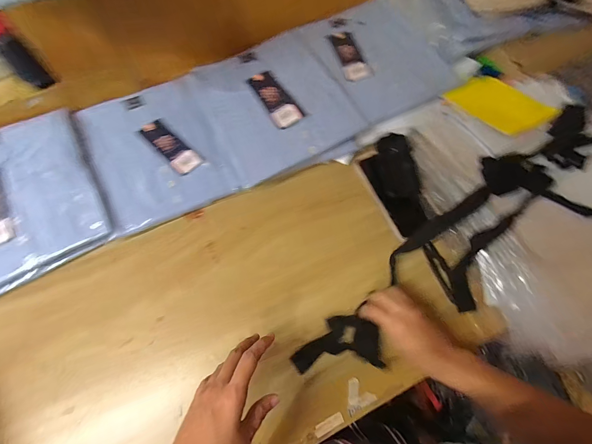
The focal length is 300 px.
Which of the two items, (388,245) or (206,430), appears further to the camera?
(388,245)

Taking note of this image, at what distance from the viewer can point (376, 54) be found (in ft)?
1.743

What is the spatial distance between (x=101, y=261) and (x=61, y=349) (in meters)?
0.118

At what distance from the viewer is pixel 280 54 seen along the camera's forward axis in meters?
0.526

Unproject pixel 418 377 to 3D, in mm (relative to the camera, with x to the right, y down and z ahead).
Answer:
(148, 188, 363)

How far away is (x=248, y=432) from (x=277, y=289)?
0.180 meters

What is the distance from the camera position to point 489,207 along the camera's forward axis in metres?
0.411

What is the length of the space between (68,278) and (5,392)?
0.146 meters

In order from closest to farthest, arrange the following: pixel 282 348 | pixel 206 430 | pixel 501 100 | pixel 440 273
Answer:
1. pixel 206 430
2. pixel 282 348
3. pixel 440 273
4. pixel 501 100

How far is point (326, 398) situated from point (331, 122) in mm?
390

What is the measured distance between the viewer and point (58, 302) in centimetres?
40.9

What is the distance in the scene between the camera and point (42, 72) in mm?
452

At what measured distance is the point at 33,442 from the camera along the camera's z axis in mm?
349

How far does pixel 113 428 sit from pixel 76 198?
0.307 metres

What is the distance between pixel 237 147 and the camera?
46.9 cm

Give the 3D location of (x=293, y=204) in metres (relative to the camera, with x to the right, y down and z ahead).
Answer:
(-0.004, -0.027, 0.458)

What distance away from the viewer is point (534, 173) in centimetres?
43.8

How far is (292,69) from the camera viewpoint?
0.510 meters

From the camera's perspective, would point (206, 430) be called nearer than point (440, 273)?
Yes

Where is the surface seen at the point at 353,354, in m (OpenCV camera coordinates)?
(0.075, 0.172, 0.388)

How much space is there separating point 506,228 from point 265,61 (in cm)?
45.4

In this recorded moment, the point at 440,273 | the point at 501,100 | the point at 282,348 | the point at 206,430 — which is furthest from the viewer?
the point at 501,100
